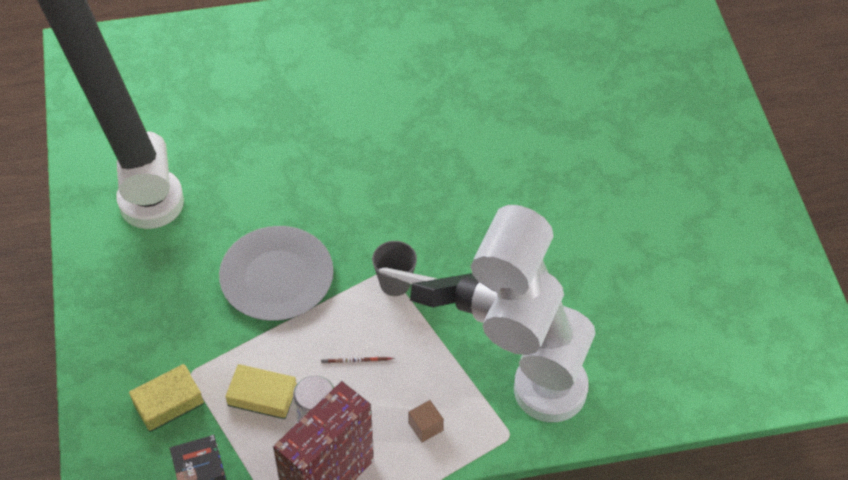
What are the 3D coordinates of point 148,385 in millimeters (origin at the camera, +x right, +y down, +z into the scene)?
(-450, 238, 2244)

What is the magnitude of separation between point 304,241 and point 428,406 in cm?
41.2

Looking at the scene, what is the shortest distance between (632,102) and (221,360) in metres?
0.94

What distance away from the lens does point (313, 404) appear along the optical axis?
213.1 centimetres

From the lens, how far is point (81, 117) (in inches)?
103.40

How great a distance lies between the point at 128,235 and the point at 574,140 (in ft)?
2.78

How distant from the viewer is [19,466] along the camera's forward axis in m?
2.93

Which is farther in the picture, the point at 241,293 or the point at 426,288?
the point at 241,293

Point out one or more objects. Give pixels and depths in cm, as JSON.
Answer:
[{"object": "box", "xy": [329, 439], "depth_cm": 201.7}, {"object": "plate", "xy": [276, 272], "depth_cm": 241.8}]

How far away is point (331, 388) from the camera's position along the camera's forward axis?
2147mm

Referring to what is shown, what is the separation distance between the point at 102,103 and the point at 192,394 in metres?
0.49

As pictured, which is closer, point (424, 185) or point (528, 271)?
point (528, 271)

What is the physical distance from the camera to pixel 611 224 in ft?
8.16

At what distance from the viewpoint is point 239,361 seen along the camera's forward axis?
231.5 centimetres

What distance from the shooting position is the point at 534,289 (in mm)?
2012

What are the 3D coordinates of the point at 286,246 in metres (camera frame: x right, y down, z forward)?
(-0.245, 0.012, 2.446)

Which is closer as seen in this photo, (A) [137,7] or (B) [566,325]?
(B) [566,325]

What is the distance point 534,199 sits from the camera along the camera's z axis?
2.52 meters
